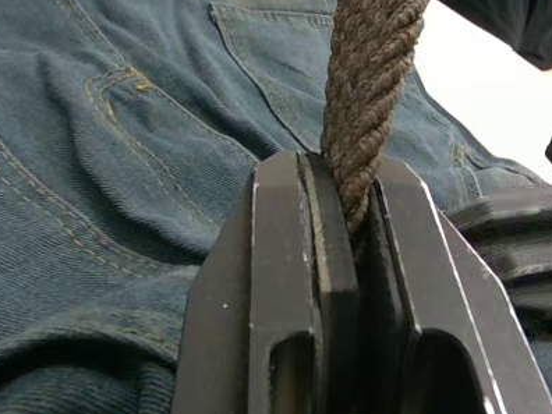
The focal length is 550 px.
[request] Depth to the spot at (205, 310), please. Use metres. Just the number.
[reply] 0.062
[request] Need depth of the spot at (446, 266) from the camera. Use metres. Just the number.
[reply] 0.063
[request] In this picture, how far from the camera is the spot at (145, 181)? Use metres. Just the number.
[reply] 0.195
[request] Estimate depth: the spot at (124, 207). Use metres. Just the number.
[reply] 0.182
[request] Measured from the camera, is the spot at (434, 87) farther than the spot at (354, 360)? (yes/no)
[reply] yes
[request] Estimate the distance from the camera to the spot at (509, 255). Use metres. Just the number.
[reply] 0.137
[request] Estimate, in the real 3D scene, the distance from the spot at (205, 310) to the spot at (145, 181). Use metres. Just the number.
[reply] 0.140
